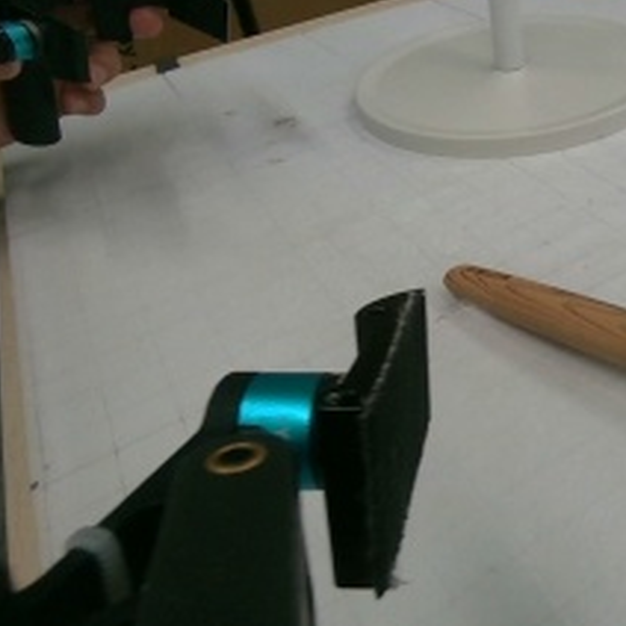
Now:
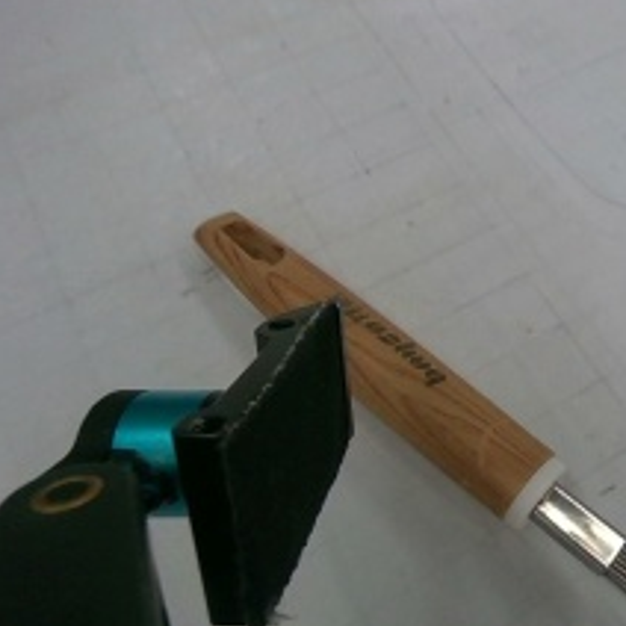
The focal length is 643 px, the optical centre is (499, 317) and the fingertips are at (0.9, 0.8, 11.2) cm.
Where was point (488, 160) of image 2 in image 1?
out of view
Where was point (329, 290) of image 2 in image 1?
[548, 288]
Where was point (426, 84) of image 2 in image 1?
[573, 194]
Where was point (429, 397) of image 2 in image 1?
out of view
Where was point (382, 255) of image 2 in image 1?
[571, 283]
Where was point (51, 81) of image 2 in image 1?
[322, 225]
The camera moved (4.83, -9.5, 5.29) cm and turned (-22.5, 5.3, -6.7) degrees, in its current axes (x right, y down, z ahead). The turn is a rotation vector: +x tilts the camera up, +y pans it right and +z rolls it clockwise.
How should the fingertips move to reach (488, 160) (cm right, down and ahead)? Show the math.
In image 1: out of view, so can't triangulate
Estimated depth ~ 20.9 cm
Right of the camera = (x - centre x) * depth / focal length = (488 - 499) * 20.9 / 643 = -0.4 cm
Down from the camera = (y - centre y) * depth / focal length = (160 - 317) * 20.9 / 643 = -5.1 cm
Offset = (right, down, depth) - fingertips = (-0.4, -5.1, 20.9) - (0.9, 0.8, 11.2) = (-1.3, -5.9, 9.7) cm
Between the fingers? no
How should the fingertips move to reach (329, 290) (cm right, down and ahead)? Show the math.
In image 1: (548, 288)
Lens distortion: small
With the camera's turn undone = (548, 288) rotated by (22.5, -5.3, 6.7) degrees = (509, 20)
Disparity in y = 20 - 290 = -270 px
Pixels from centre = 20 - 317 = -297 px
Depth = (focal length * move down - pixels from centre * move ahead) / disparity = (643 * (-9.5) - (-297) * 5.29) / (-270) = (-6108.5 - (-1571.13)) / (-270) = -4537.37 / (-270) = 16.8 cm
Right of the camera = (x - centre x) * depth / focal length = (329 - 499) * 16.8 / 643 = -4.4 cm
Down from the camera = (y - centre y) * depth / focal length = (290 - 317) * 16.8 / 643 = -0.7 cm
Offset = (right, down, depth) - fingertips = (-4.4, -0.7, 16.8) - (0.9, 0.8, 11.2) = (-5.3, -1.5, 5.6) cm
Between the fingers? no
